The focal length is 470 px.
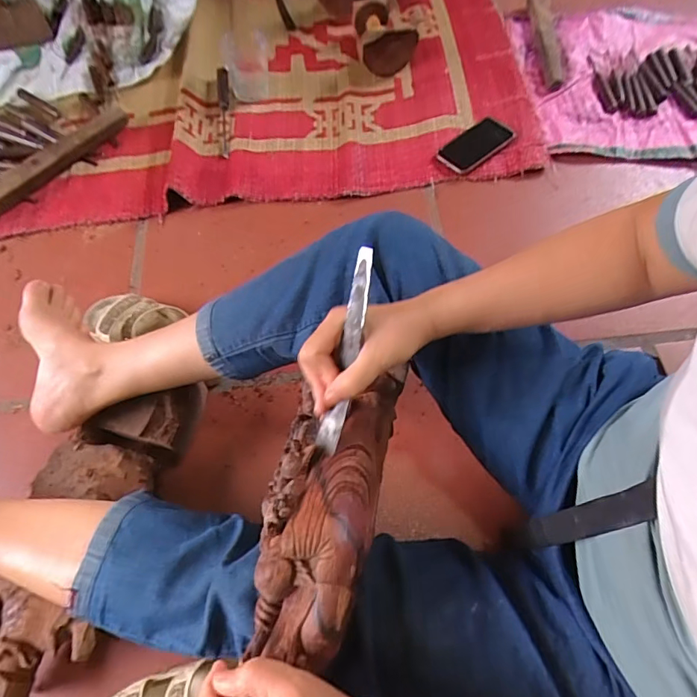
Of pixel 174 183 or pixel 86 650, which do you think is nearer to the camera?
pixel 86 650

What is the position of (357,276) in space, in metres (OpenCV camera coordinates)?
(0.007, -0.057, 0.369)

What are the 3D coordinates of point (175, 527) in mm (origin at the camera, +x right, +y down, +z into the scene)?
(-167, 173, 453)

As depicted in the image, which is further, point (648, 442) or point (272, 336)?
point (272, 336)

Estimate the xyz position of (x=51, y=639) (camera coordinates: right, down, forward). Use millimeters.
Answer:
(-295, 290, 468)

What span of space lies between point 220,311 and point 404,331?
0.216m

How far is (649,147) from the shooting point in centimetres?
87.0

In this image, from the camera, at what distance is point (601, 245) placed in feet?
1.255

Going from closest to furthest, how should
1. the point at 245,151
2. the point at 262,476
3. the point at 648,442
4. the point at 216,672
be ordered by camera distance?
the point at 216,672 → the point at 648,442 → the point at 262,476 → the point at 245,151

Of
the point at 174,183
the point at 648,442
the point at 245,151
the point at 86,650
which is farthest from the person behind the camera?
the point at 245,151

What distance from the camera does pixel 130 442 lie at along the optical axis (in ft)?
1.879

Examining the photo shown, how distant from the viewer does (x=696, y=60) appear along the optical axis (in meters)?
0.974

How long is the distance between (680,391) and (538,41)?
3.357 feet

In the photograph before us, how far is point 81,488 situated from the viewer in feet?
1.710

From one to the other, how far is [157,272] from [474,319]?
0.565 metres

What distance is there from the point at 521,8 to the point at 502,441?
3.511 feet

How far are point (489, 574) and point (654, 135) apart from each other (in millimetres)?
883

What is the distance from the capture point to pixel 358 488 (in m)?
0.390

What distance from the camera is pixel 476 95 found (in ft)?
3.024

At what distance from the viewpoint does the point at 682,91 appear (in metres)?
0.932

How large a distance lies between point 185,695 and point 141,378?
1.029 feet

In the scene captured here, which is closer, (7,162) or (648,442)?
(648,442)

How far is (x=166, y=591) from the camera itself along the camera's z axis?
417 mm
